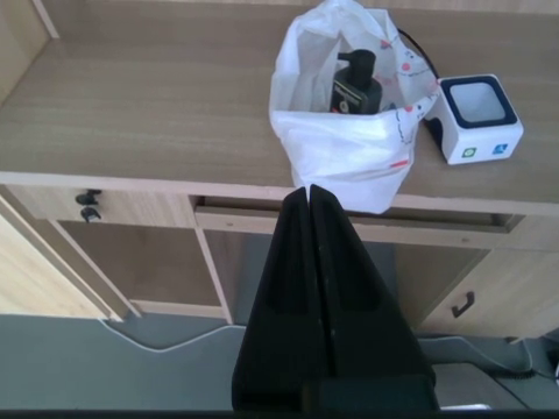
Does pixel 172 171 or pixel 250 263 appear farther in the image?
pixel 250 263

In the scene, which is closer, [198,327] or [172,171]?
[172,171]

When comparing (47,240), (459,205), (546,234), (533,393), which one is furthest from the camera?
(533,393)

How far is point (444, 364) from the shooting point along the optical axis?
104.6 centimetres

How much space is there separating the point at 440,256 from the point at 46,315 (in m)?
1.097

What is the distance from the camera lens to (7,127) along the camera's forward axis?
1.904ft

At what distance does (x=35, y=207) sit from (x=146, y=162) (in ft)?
0.785

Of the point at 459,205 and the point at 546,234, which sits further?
the point at 546,234

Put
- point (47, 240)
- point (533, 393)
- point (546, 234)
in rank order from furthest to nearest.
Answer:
point (533, 393) → point (47, 240) → point (546, 234)

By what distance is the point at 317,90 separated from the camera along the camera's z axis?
2.018 feet

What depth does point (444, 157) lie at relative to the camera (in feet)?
1.834

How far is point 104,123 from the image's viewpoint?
585 mm

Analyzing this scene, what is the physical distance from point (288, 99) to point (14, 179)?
412mm

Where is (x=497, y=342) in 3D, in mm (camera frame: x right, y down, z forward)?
(605, 371, 1091)

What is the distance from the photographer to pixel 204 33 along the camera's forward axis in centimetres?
73.4

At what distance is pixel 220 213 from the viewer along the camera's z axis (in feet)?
2.007

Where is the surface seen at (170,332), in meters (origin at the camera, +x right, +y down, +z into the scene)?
(-0.317, 0.355, 1.106)

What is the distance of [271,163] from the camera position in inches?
21.44

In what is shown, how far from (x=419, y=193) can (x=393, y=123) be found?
0.124 meters

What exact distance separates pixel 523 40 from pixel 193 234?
904mm

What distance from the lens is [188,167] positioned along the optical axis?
1.764ft

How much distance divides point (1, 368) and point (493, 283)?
1240mm

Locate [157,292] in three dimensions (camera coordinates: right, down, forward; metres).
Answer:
(-0.332, 0.226, 1.038)
